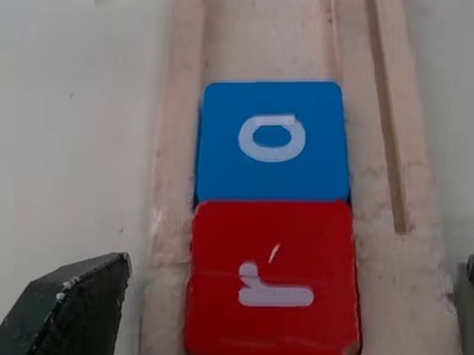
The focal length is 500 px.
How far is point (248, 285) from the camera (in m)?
0.094
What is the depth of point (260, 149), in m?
0.107
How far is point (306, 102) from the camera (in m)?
0.113
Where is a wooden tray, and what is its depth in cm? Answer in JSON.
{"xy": [366, 171], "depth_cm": 10.9}
